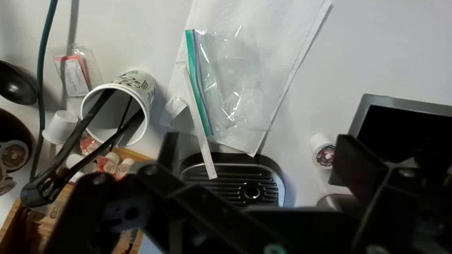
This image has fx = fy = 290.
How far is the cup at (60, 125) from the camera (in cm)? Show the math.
True span ≈ 5.9 cm
Edge pixels: (50, 142), (70, 112)
Apparent span = √((70 − 50)² + (142 − 112)²) = 36 px
Distance from the camera = focal length × true span / apparent span = 290 × 5.9 / 36 = 47.5 cm
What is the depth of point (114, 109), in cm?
43.7
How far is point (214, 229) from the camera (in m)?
0.079
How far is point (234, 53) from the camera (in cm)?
44.9
